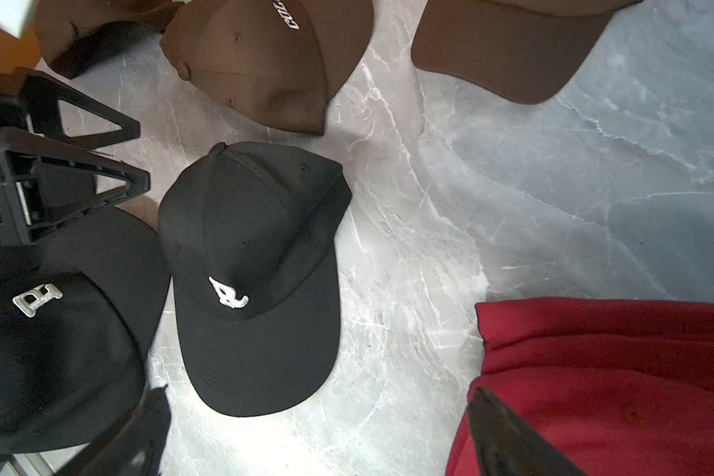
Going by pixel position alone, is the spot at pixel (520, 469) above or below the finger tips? In the 2D image, the spot at pixel (520, 469) is below the finger tips.
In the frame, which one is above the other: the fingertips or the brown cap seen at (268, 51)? The brown cap seen at (268, 51) appears above the fingertips in the frame.
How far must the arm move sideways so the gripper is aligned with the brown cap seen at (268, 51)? From here, 5.0 cm left.
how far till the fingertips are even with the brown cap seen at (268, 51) 27.1 cm in the pointing direction.
